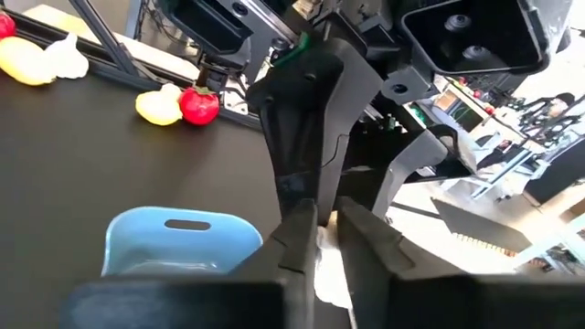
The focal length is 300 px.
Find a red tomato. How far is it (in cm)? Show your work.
Pixel: (197, 100)
Edges: (180, 106), (218, 106)
Size in pixels = 218 - 180 = 38 px
Real size ≈ 6.5 cm
Depth = focal length · real size / size in pixels = 300 · 6.5 / 38 = 51.3 cm
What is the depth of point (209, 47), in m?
0.134
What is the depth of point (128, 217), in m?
0.271
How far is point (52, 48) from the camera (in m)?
0.446
